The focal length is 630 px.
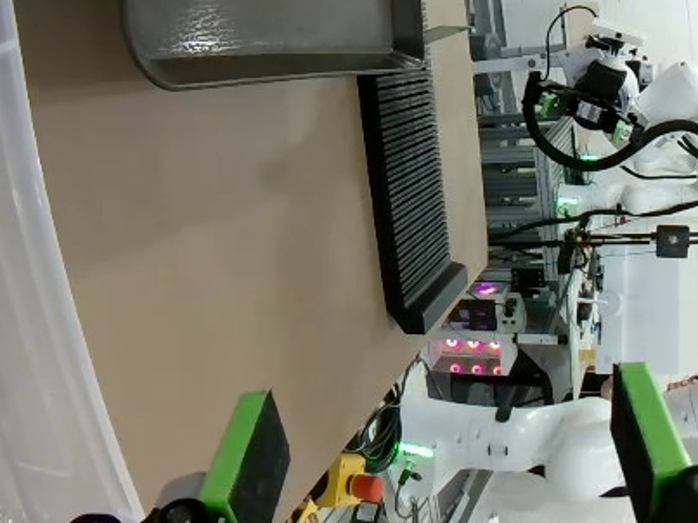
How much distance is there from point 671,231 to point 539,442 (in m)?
1.595

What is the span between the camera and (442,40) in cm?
92.3

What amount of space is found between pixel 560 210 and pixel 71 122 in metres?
2.490

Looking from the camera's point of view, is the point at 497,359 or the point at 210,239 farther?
the point at 497,359

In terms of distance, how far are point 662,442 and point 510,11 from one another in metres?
4.450

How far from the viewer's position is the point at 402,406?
107.4 cm

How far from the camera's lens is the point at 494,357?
9.807ft

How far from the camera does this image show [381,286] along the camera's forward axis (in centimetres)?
76.0

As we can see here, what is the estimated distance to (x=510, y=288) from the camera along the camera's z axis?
302.6cm

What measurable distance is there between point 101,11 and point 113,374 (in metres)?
0.242

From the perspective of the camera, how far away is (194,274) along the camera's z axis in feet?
1.564

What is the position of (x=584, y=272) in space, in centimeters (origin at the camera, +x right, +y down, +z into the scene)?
(108.5, 6.2, 276.8)

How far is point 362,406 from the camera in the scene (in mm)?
723

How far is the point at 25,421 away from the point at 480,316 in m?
2.879

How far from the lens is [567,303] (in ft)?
8.942

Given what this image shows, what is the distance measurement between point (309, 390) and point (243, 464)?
500 millimetres

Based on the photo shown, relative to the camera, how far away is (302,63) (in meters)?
0.455

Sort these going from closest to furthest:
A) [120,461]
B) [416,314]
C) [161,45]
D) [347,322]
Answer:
1. [120,461]
2. [161,45]
3. [347,322]
4. [416,314]

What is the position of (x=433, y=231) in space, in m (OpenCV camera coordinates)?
(0.115, -0.041, 0.851)

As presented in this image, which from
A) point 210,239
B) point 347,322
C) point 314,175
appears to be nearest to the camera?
point 210,239

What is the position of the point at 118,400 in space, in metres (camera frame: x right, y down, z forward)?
(-0.159, 0.096, 0.406)

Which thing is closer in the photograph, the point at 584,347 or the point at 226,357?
the point at 226,357

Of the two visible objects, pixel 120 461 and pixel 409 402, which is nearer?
pixel 120 461
